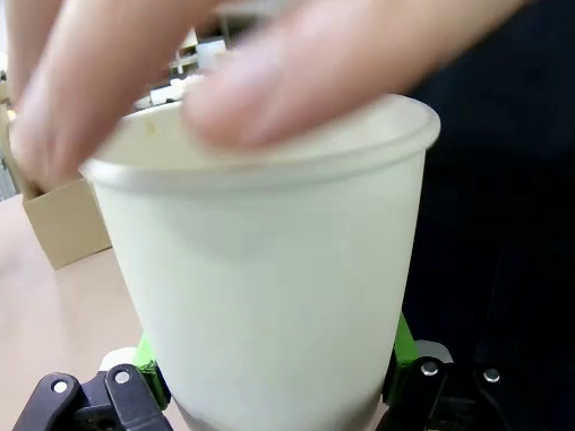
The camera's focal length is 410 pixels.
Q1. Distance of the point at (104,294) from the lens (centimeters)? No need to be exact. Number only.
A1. 38

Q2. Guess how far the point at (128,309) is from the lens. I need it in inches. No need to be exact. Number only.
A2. 14

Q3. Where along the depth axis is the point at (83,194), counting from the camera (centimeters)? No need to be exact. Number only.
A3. 42

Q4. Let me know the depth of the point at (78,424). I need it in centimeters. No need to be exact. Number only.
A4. 9

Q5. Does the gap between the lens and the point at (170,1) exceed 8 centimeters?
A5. no

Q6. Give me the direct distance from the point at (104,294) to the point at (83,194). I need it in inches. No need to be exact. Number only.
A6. 5

